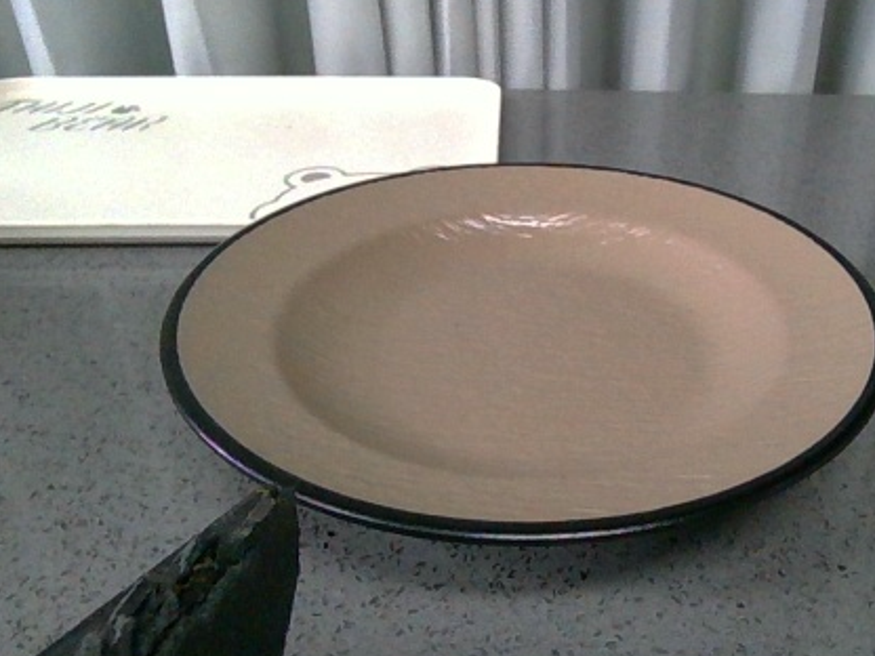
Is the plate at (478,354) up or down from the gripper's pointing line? down
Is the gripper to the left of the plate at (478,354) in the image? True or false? false
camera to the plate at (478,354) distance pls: 0.305 meters
